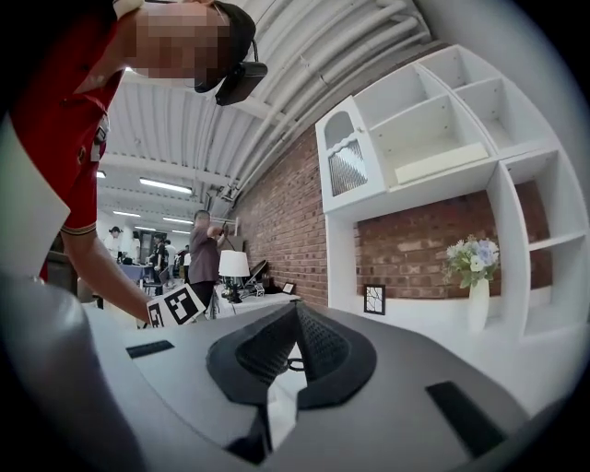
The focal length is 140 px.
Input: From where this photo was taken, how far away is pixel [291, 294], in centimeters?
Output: 122.4 cm.
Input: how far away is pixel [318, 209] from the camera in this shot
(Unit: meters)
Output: 1.133 m.
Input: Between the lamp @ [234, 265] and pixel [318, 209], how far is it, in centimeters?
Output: 77.9 cm.
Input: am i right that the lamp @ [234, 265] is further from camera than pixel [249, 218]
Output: No.
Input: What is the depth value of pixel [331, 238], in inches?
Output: 25.3 in.
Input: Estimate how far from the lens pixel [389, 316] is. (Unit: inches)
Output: 21.3 in.
